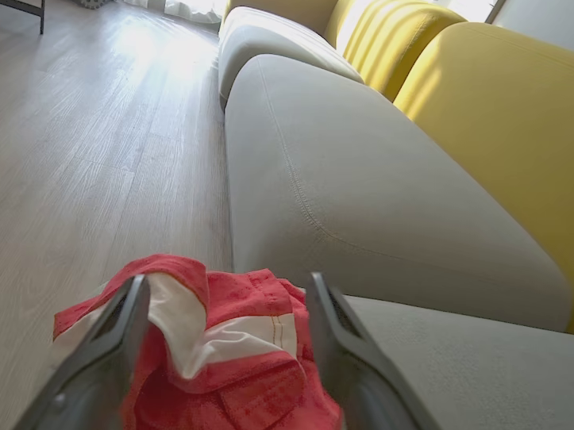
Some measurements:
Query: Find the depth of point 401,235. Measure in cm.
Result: about 63.4 centimetres
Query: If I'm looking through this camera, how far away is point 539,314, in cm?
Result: about 70.4 centimetres
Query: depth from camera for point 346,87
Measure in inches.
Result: about 52.5 inches
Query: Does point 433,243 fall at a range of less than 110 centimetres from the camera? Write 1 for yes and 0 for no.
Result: 1
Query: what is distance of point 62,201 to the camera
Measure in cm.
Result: about 92.4 centimetres
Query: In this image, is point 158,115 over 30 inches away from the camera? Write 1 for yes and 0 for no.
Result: 1
